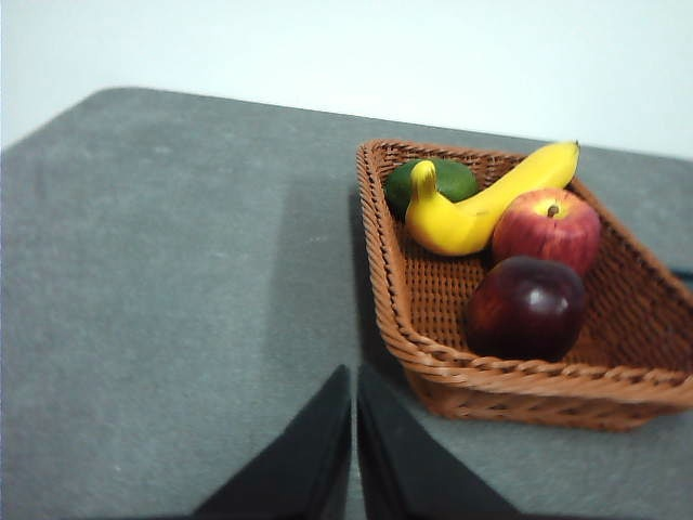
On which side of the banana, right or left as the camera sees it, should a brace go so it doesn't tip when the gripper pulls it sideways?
left

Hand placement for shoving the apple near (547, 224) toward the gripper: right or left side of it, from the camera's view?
right

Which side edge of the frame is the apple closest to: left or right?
right

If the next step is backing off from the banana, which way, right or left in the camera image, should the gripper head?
left

